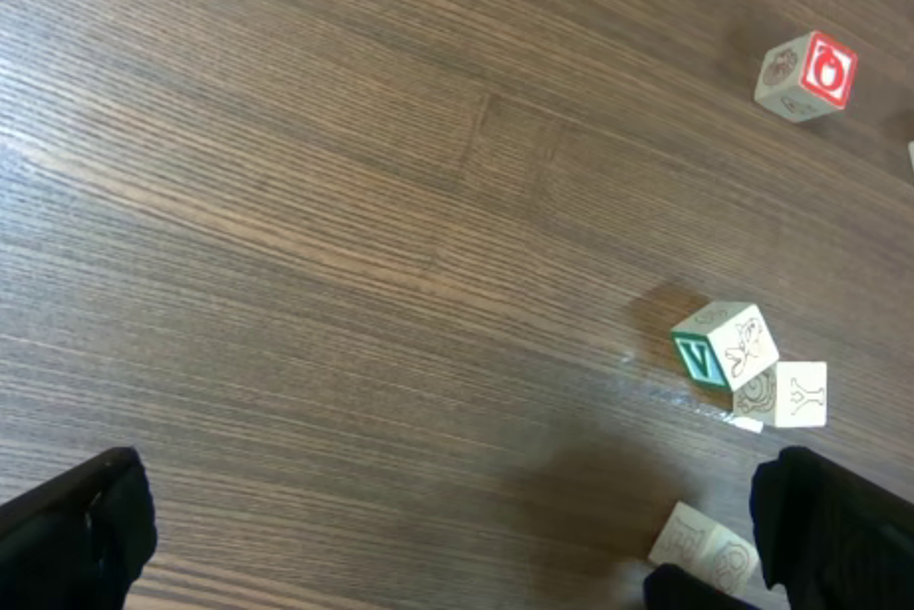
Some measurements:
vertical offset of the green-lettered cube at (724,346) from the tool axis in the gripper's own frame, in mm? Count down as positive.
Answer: 89
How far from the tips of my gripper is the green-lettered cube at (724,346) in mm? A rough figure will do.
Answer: 221
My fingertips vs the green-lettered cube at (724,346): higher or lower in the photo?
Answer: lower
